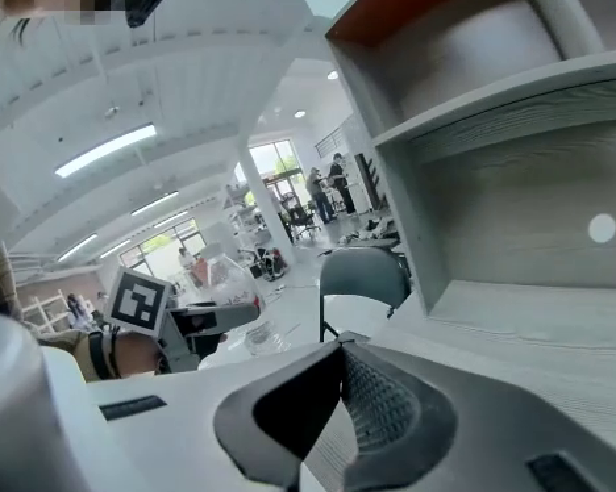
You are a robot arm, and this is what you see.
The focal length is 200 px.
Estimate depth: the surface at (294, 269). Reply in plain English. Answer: The camera's distance to the surface at (294, 269) comes out to 3.68 m.
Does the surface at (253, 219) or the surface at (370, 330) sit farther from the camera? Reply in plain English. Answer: Out of the surface at (253, 219) and the surface at (370, 330), the one further from the camera is the surface at (253, 219).
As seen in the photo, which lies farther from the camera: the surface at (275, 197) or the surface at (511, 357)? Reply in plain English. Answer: Ranking the surface at (275, 197) and the surface at (511, 357) by depth, the farther comes out as the surface at (275, 197).
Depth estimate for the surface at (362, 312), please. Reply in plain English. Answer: The scene depth at the surface at (362, 312) is 1.60 m.
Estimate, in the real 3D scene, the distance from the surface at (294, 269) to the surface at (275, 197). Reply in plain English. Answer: The Euclidean distance from the surface at (294, 269) to the surface at (275, 197) measures 1.72 m.
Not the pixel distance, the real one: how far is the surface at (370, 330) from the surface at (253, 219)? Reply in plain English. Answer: The distance separating the surface at (370, 330) and the surface at (253, 219) is roughly 3.49 m.
